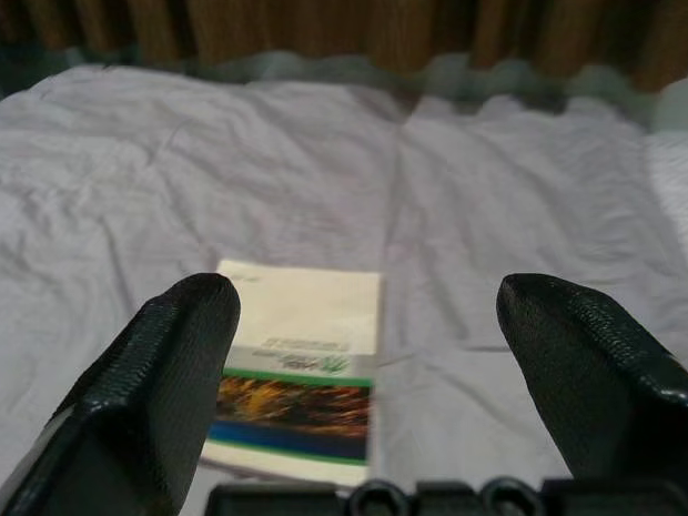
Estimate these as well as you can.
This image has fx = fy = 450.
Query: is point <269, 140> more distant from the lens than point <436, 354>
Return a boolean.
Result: true
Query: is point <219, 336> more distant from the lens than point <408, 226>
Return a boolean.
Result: false
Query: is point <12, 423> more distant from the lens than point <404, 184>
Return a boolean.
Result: false
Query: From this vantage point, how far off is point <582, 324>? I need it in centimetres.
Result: 7
